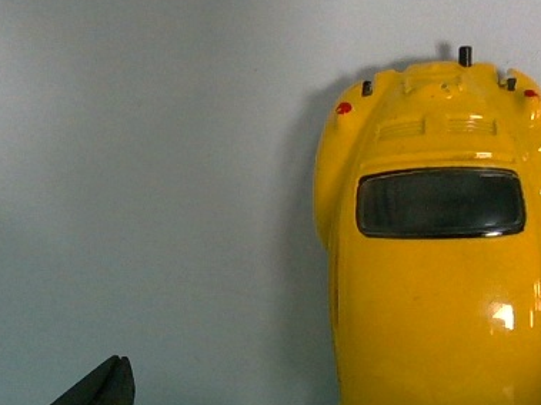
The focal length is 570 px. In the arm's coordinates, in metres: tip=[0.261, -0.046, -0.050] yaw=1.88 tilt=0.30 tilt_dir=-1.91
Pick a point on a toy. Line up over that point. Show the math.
Toy: at (446, 320)
Going straight down, the gripper lands at: (351, 360)
Offset right in the image ≈ 0.014 m
Offset up in the image ≈ 0.015 m
Image right, in the arm's axes = (cos(yaw), sin(yaw)) = (cos(1.88), sin(1.88)) = (-0.304, 0.953)
Image up, in the arm's axes = (-sin(yaw), cos(yaw)) = (-0.953, -0.304)
Move = offset right × image right + offset up × image up = 0.014 × (-0.304, 0.953) + 0.015 × (-0.953, -0.304) = (-0.019, 0.009) m
New position = tip + move = (0.261, -0.046) + (-0.019, 0.009) = (0.242, -0.037) m
Distance to move = √((-0.019)² + 0.009²) = 0.021 m
Already lined up (within 0.02 m)? 0.021 ≥ 0.02, so no
